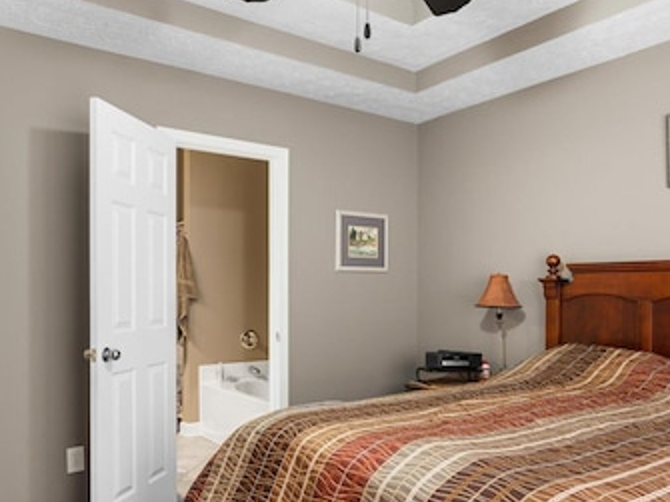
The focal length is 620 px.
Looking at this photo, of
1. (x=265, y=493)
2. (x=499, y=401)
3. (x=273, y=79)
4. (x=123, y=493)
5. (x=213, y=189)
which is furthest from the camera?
(x=213, y=189)

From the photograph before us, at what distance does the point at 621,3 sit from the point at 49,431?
3.26 metres

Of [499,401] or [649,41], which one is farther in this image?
[649,41]

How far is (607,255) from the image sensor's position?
320 cm

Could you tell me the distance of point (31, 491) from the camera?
9.46 ft

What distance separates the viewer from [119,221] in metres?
2.82

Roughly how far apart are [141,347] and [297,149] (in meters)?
1.57

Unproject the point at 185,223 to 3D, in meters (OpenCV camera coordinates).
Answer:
(-1.20, -0.21, 5.01)

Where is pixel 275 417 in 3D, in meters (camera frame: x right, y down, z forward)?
(-0.20, 0.56, 2.05)

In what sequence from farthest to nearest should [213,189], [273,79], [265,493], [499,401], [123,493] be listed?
1. [213,189]
2. [273,79]
3. [123,493]
4. [499,401]
5. [265,493]

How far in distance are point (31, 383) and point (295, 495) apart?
5.92 ft

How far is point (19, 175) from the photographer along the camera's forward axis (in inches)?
115

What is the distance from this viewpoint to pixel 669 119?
2.96 metres

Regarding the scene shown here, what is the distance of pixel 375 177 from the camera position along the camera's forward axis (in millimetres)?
4190

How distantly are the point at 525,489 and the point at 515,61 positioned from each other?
8.32ft

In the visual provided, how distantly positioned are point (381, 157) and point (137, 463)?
2460 mm

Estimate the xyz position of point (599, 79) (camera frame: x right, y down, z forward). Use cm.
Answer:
(140, -90, 328)

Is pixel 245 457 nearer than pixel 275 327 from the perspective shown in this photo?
Yes

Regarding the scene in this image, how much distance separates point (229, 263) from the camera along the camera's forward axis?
5239 millimetres

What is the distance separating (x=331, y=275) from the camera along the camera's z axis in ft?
13.0

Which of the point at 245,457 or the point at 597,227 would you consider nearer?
the point at 245,457

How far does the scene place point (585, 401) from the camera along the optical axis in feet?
7.45

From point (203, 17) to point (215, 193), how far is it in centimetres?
228
